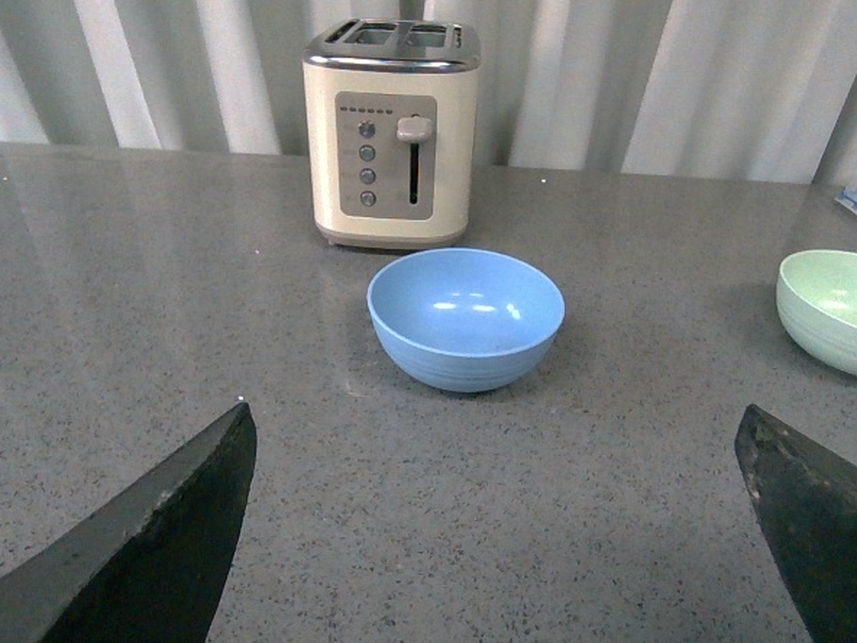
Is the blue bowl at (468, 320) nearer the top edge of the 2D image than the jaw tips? Yes.
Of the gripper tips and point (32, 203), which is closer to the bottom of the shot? The gripper tips are nearer the bottom of the shot than point (32, 203).
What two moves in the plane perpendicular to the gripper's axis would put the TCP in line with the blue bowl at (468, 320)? You'd move 1.7 cm to the right and 17.2 cm down.
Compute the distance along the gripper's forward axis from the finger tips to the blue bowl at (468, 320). Estimated 31.4 cm.
